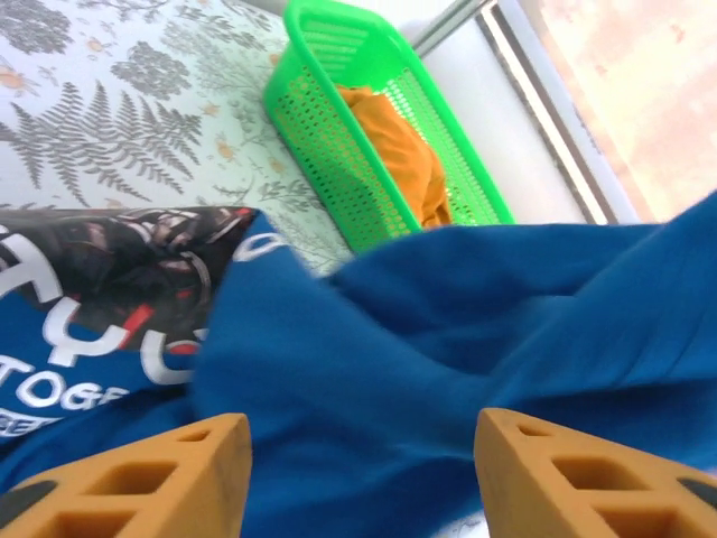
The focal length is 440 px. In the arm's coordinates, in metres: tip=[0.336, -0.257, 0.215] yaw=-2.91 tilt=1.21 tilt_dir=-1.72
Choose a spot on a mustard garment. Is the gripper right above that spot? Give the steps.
Mustard garment: pixel (399, 146)
Where the gripper would land: (74, 516)
Gap right in the image: about 0.168 m
Gap up in the image: about 0.332 m
Image right, in the arm's axes = (cos(yaw), sin(yaw)) = (cos(-2.91), sin(-2.91)) = (-0.973, -0.230)
Image up, in the arm's axes = (-sin(yaw), cos(yaw)) = (0.230, -0.973)
Move = gap right * image right + gap up * image up = 0.168 * (-0.973, -0.230) + 0.332 * (0.230, -0.973) = (-0.087, -0.362) m
Goal = tip + move = (0.336, -0.257) + (-0.087, -0.362) = (0.249, -0.619) m
Distance to move = sqrt((-0.087)^2 + (-0.362)^2) = 0.372 m
Lined up (within 0.02 m)? 0.372 >= 0.02, so no
